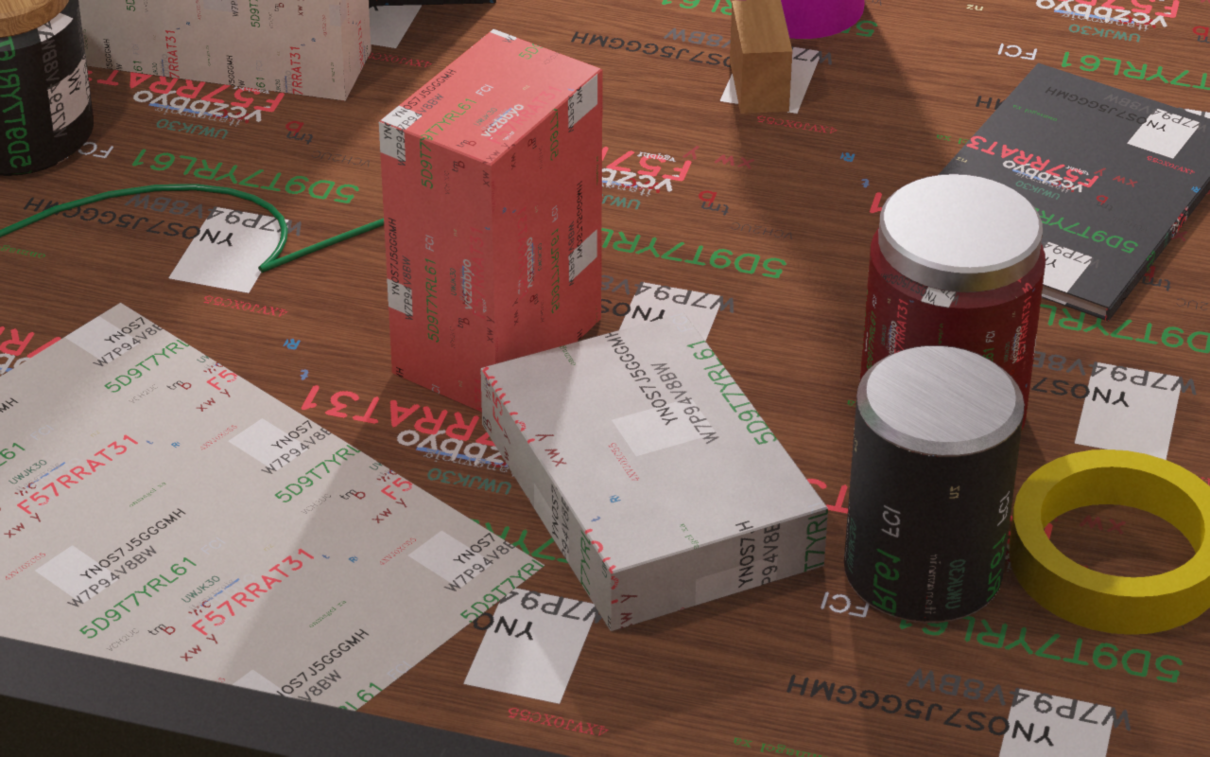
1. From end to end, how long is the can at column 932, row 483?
0.13m.
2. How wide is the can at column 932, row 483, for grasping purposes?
0.07m.
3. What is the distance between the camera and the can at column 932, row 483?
1.30m.
